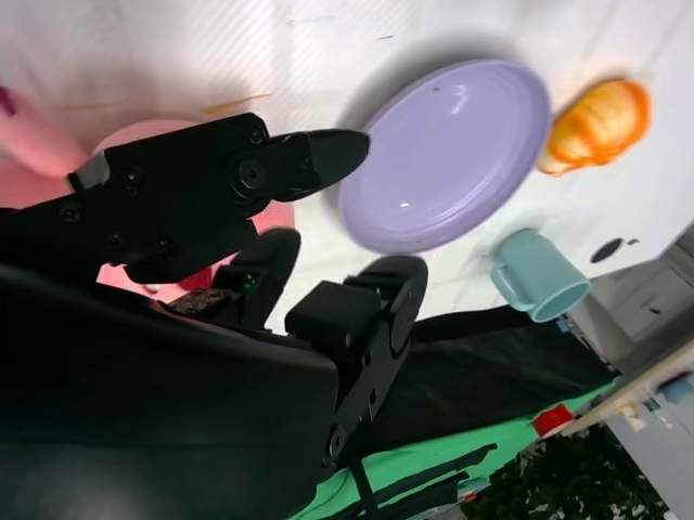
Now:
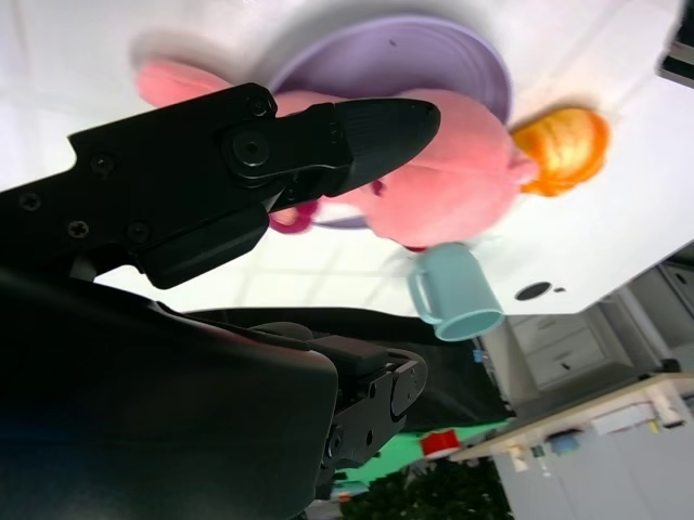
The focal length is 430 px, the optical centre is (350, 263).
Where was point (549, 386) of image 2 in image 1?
[643, 335]
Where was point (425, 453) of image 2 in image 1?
[541, 434]
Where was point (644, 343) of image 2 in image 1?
out of view
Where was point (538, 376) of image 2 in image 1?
[628, 328]
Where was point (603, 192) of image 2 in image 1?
[653, 141]
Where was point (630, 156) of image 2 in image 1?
[671, 102]
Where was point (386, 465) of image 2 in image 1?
[504, 455]
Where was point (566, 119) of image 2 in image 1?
[603, 95]
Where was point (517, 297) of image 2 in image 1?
[593, 260]
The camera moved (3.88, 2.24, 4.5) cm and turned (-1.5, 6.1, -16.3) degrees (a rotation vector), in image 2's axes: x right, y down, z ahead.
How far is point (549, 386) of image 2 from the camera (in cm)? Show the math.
Match in image 1: (643, 335)
Lens distortion: small
Without the rotation = (643, 335) rotated by (1.5, -6.1, 16.3) degrees = (552, 388)
Parallax in x = 552 - 549 = 3 px, too small to triangulate
Depth ≈ 207.2 cm
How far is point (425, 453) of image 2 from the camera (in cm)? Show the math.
Match in image 1: (541, 434)
Lens distortion: small
Without the rotation = (541, 434) rotated by (1.5, -6.1, 16.3) degrees = (437, 454)
Parallax in x = 437 - 425 = 12 px
Pixels from centre = 437 - 350 = 87 px
Depth = (focal length · move right - pixels from centre · move ahead) / parallax = (430 · 3.88 - 87 · 4.5) / 12 = (1668.4 - 391.5) / 12 = 1276.9 / 12 = 106.4 cm
